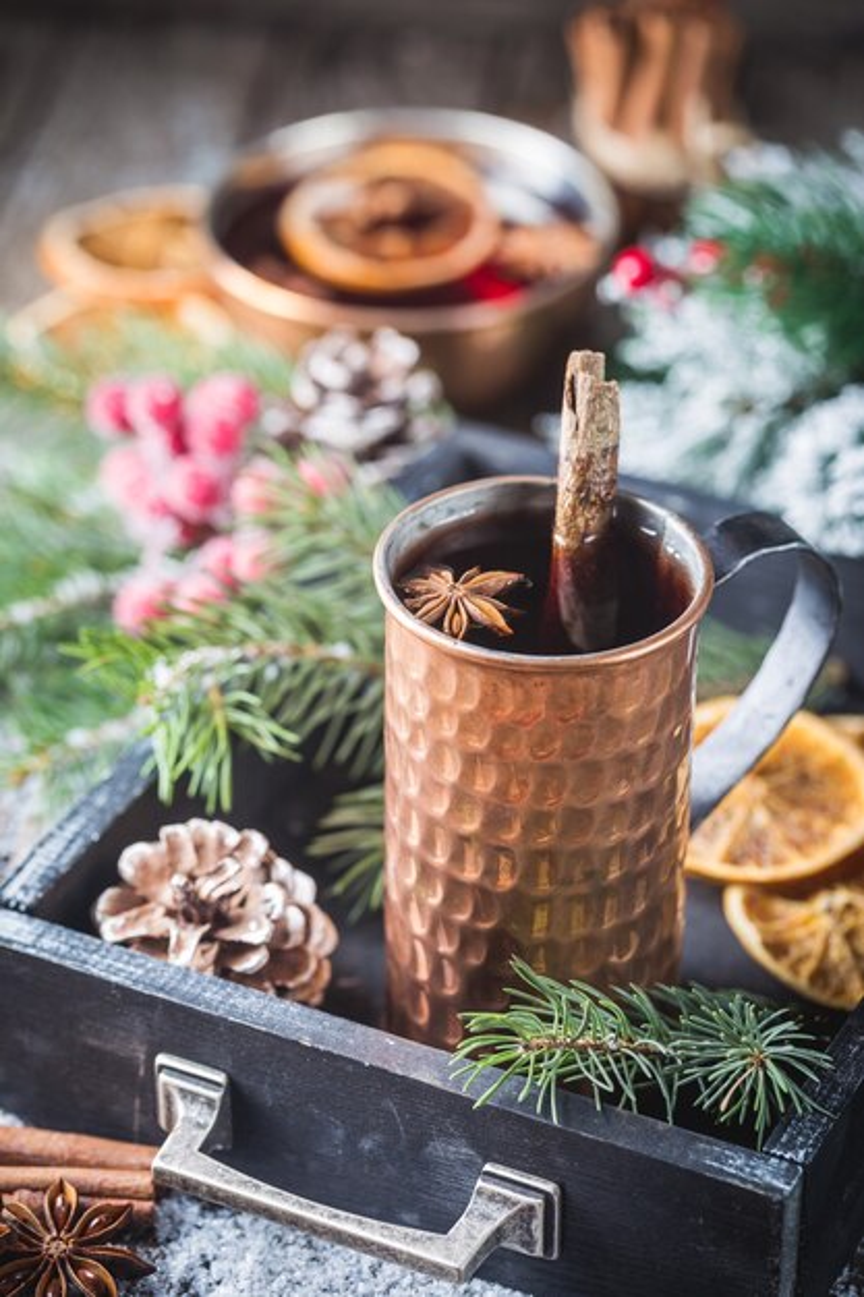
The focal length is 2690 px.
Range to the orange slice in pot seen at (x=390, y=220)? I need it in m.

1.005 metres.

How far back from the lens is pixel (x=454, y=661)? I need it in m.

0.562 metres.

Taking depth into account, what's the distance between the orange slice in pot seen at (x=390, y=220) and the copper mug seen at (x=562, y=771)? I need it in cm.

47.4 centimetres.

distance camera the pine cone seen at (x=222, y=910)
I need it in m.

0.634 metres.

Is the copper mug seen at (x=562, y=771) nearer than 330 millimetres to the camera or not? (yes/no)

No.

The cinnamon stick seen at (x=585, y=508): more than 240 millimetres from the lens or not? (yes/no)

Yes.

